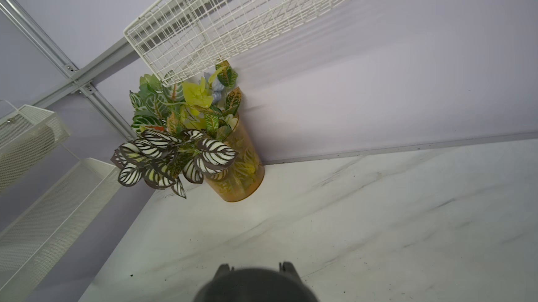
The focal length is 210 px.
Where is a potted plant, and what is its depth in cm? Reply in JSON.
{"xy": [194, 140], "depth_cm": 34.4}
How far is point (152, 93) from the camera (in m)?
0.45
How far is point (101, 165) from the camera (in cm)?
57.3
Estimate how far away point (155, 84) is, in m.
0.47
